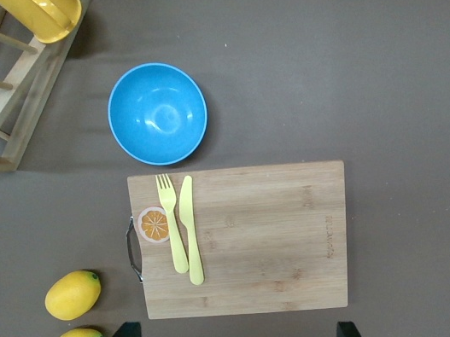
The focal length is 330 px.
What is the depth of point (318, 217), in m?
0.51
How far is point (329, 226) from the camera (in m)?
0.51
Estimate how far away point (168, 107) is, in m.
0.48
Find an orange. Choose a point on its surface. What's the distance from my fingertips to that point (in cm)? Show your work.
Where the fingertips would meet: pixel (239, 329), depth ≈ 16.4 cm
Orange: pixel (152, 223), depth ≈ 51.1 cm
Forward = object depth − fingertip depth = 51.1 − 16.4 = 34.7 cm
Right of the fingertips ≈ -15.7 cm
Down from the fingertips ≈ -3.2 cm
Distance = √(forward² + right² + down²) = √(34.7² + (-15.7)² + (-3.2)²) = 38.2 cm
